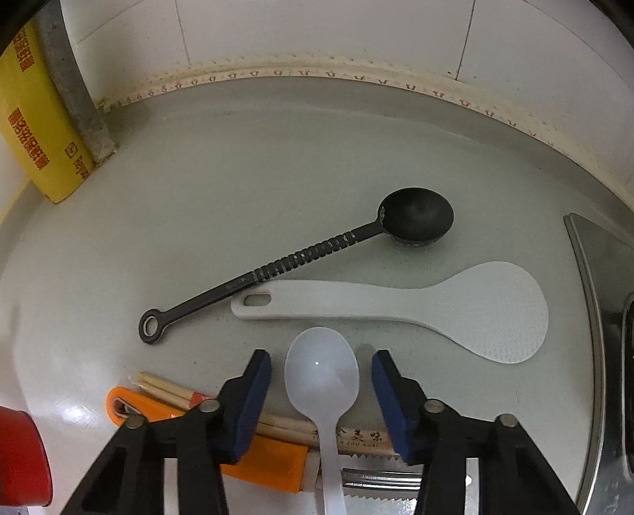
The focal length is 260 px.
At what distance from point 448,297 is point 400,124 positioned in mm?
186

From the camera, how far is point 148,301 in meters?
0.140

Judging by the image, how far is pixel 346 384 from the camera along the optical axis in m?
0.109

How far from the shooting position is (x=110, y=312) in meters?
0.136

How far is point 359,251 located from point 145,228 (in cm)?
16.1

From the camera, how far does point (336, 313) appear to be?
12.7 centimetres

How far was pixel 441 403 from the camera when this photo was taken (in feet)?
0.235

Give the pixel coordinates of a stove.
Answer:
[604, 327]

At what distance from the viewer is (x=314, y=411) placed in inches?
4.10

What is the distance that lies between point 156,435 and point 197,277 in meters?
0.102

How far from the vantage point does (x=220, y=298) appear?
5.21 inches

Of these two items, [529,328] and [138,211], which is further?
[138,211]

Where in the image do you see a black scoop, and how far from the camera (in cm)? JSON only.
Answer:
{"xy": [417, 216], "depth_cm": 15.0}

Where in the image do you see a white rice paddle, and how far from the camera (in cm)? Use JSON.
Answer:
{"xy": [477, 310], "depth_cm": 13.1}

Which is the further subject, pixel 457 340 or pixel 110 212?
pixel 110 212

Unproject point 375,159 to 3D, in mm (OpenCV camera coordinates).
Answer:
(48, -82, 203)

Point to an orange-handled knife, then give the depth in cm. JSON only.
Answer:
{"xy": [271, 455], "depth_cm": 8.5}

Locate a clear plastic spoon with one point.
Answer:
[321,375]

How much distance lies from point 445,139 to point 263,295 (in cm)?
23.0

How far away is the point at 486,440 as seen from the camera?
0.055m

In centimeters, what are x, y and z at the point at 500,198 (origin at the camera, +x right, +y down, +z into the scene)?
(15.9, -5.6, 18.5)

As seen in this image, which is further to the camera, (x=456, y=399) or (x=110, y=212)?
(x=110, y=212)
